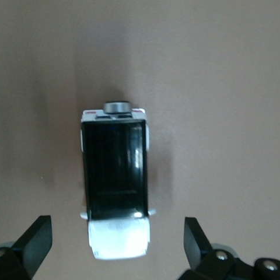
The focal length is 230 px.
Prompt: In tool terms, how much left/right and up/down until the tool tip points at the jeep at pixel x=117, y=186?
[1] left 0.1 inches; up 1.1 inches [2] left 0.1 inches; down 1.1 inches
Response: 1

Prompt: Where along the depth axis is the jeep at pixel x=117, y=186, counting from the camera?
[1] 6.2 inches [2] 3.4 inches [3] 1.9 inches
Response: 1

